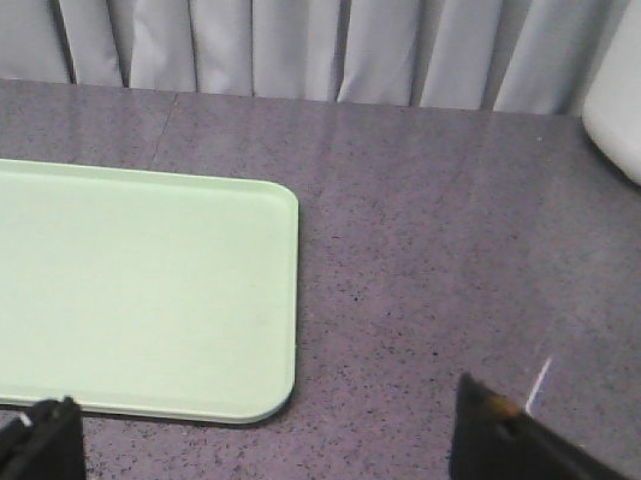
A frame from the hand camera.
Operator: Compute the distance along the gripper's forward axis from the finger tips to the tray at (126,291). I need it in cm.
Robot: approx. 29.7 cm
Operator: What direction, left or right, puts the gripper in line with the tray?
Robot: left
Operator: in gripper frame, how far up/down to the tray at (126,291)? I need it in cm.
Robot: down: 9.0 cm
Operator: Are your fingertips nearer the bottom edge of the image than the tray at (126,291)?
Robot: yes
